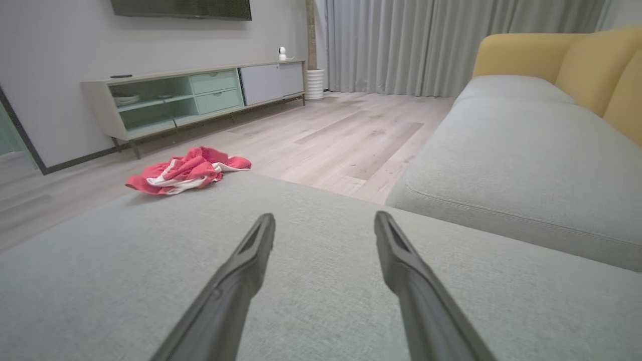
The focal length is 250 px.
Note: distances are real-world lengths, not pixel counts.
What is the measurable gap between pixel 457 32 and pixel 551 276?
11.609 feet

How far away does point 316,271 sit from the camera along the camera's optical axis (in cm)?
24.9

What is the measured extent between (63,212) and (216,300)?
163.5cm

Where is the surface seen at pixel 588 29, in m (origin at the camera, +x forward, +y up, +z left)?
(2.215, 1.674, -2.614)

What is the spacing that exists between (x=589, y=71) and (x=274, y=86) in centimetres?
237.0

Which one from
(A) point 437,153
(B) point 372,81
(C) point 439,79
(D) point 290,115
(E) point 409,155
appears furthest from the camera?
(B) point 372,81

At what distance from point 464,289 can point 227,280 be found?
226 mm

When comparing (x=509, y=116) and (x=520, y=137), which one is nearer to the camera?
(x=520, y=137)

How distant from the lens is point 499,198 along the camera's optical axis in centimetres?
42.5

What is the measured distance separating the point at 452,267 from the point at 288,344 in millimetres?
174

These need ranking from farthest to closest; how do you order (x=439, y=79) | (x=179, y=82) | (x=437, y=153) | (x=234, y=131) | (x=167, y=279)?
(x=439, y=79) > (x=234, y=131) > (x=179, y=82) > (x=437, y=153) > (x=167, y=279)

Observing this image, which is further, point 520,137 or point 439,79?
point 439,79

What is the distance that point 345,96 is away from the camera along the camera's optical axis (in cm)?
351.8

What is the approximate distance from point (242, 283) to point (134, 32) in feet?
8.302

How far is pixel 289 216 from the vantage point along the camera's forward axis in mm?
343

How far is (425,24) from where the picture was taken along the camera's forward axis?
2931 millimetres

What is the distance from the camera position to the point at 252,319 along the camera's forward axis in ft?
0.682

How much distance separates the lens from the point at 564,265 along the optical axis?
25.1 cm

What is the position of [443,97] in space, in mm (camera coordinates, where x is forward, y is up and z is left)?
(3166, 1335, -1579)

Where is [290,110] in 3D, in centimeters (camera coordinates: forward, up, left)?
(287.8, 105.7, 35.9)

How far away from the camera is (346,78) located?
3790 mm

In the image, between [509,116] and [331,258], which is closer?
[331,258]

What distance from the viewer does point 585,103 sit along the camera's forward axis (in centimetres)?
114.9
